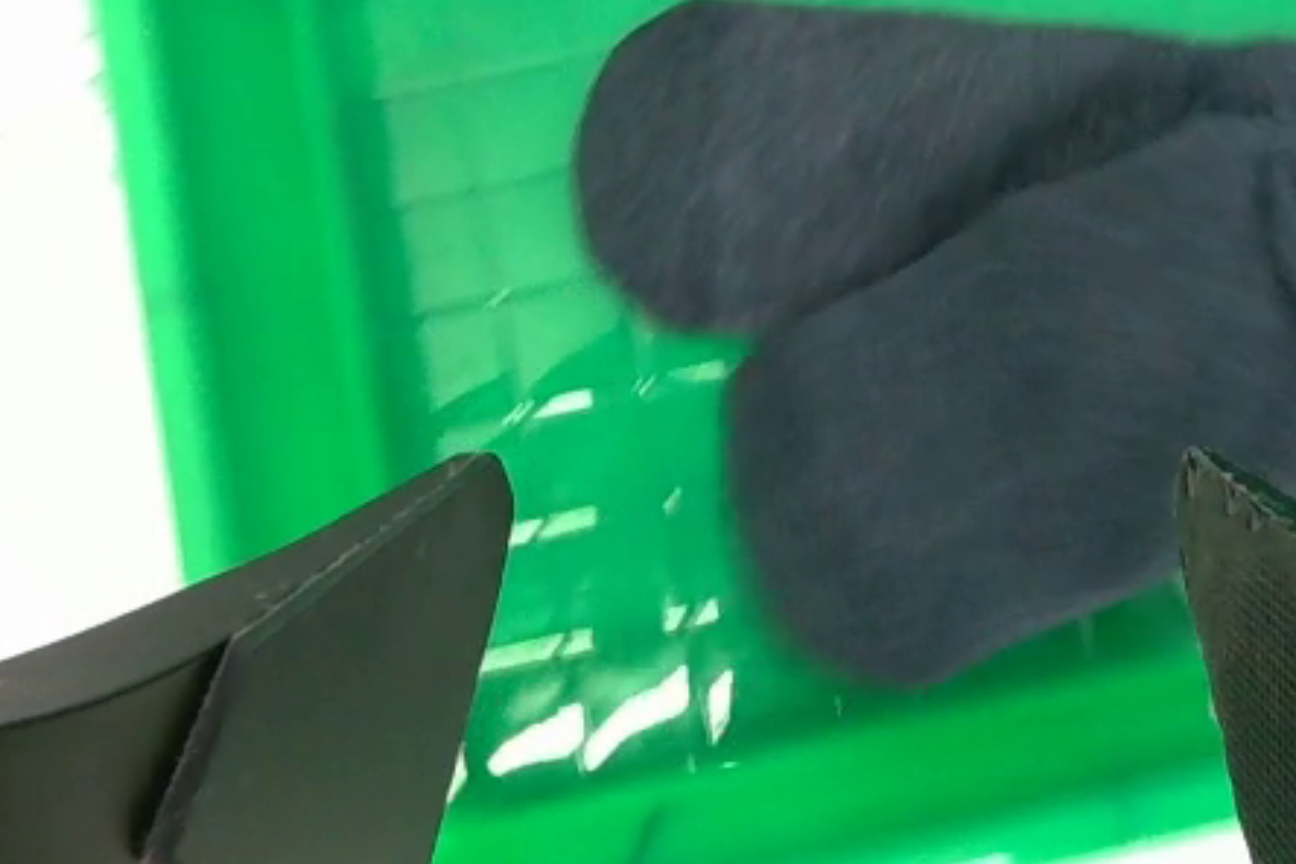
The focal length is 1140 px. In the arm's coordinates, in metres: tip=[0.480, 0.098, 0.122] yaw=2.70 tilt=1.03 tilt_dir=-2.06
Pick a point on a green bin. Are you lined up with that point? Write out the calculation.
Green bin: pixel (194, 71)
Where the gripper would land if lowered straight down: (804, 495)
Offset right in the image ≈ -0.113 m
Offset up in the image ≈ 0.076 m
Image right, in the arm's axes = (cos(yaw), sin(yaw)) = (cos(2.70), sin(2.70)) = (-0.904, 0.427)
Image up, in the arm's axes = (-sin(yaw), cos(yaw)) = (-0.427, -0.904)
Move = offset right * image right + offset up * image up = -0.113 * (-0.904, 0.427) + 0.076 * (-0.427, -0.904) = (0.070, -0.117) m
Target = tip + move = (0.480, 0.098) + (0.070, -0.117) = (0.550, -0.019) m
Distance to move = sqrt(0.070^2 + (-0.117)^2) = 0.136 m
Lined up (within 0.02 m)? 0.136 >= 0.02, so no
